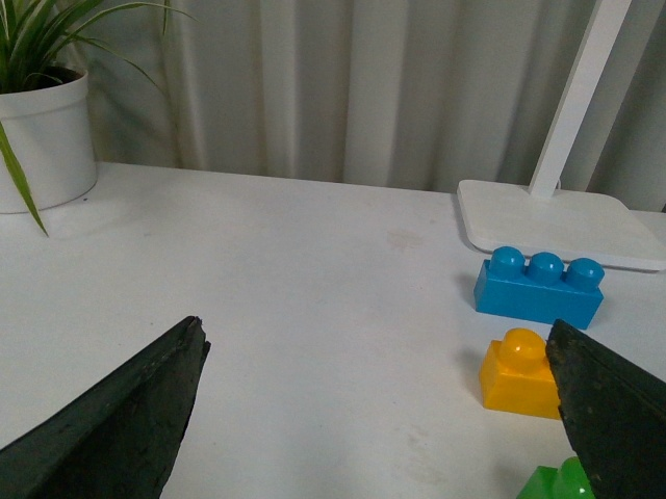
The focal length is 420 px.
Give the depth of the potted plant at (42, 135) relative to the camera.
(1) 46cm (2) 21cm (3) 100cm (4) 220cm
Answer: 1
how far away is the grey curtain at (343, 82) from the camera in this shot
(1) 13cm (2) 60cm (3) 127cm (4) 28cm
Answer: 2
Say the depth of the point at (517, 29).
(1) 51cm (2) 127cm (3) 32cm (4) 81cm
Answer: 1
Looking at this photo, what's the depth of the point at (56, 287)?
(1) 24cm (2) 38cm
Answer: 2
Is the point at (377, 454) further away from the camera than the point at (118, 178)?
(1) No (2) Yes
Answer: 1
